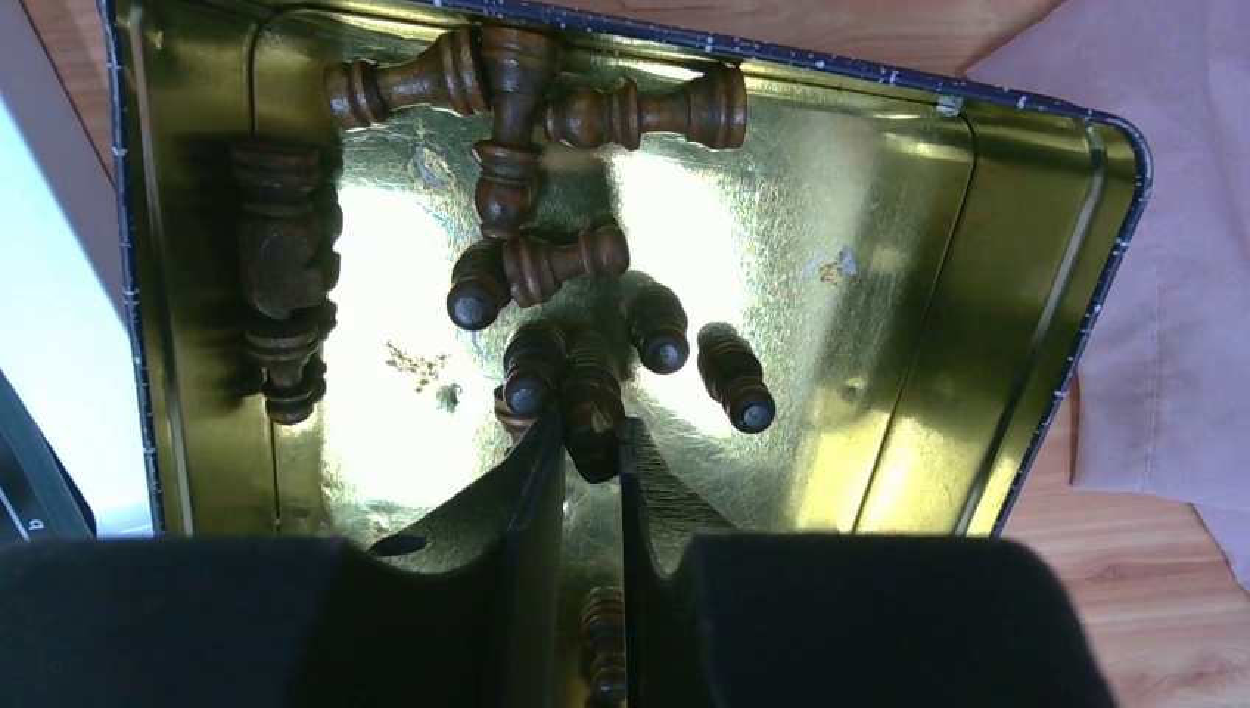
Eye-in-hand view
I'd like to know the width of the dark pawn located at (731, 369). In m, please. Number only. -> 0.015
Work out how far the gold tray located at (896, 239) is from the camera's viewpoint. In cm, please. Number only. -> 16.0
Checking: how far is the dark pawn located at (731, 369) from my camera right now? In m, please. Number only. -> 0.157
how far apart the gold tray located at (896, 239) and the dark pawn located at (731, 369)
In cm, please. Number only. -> 5.4
